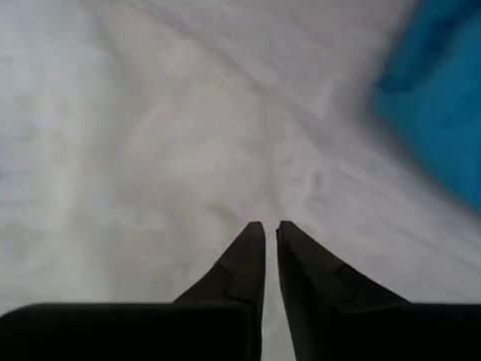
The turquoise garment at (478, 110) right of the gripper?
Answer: yes
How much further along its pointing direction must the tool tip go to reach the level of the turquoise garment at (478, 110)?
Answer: 6.4 cm
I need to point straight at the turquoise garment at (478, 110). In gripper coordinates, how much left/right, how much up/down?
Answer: 10.7 cm right and 3.3 cm up
